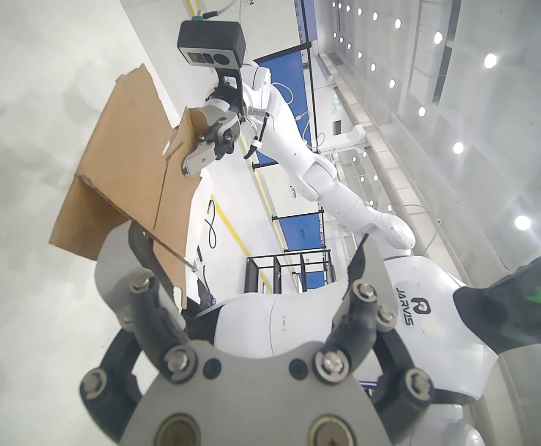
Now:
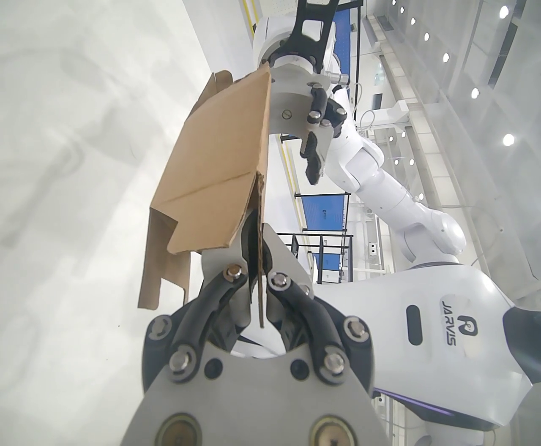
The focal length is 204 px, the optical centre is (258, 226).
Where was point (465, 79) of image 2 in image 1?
[412, 100]
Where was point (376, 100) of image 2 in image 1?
[336, 126]
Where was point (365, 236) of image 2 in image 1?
[345, 251]
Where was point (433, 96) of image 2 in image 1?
[385, 118]
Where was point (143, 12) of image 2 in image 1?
[115, 67]
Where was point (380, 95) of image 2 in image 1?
[339, 122]
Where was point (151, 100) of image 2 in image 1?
hidden
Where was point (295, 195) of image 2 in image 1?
[272, 218]
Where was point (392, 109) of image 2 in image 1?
[351, 133]
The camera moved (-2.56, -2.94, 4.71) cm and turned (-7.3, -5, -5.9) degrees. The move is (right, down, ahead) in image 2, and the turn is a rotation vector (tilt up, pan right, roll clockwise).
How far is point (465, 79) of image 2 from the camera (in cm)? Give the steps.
In image 1: (412, 100)
Lens distortion: too large to triangulate
Estimated depth ≈ 339.9 cm
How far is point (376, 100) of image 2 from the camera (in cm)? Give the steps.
In image 1: (336, 126)
Lens distortion: too large to triangulate
Estimated depth ≈ 514.2 cm
